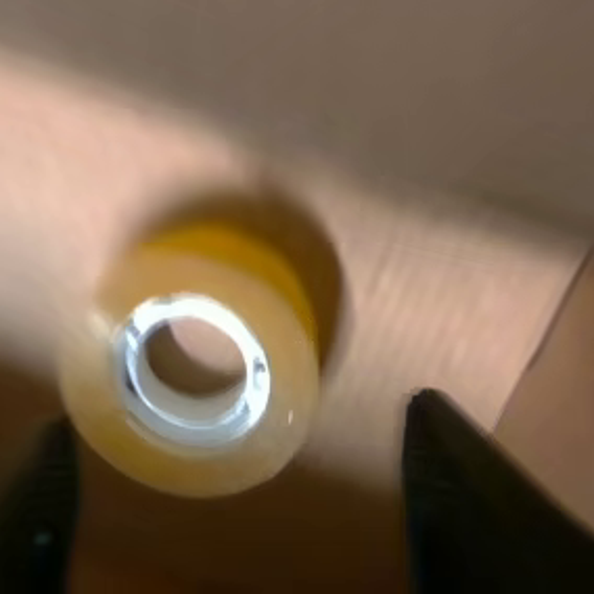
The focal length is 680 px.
Width of the tape roll please.
0.052 metres
How far off is the tape roll from whoever took this picture?
0.148 metres
